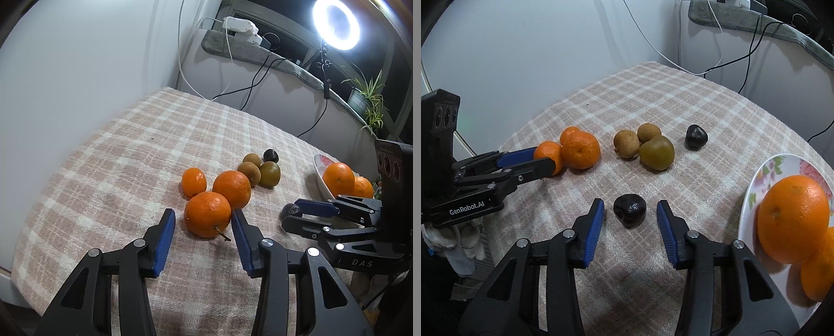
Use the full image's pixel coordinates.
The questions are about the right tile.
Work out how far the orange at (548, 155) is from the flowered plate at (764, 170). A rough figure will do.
20 cm
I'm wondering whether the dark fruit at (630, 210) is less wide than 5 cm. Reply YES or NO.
YES
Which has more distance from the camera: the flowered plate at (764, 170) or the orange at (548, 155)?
the orange
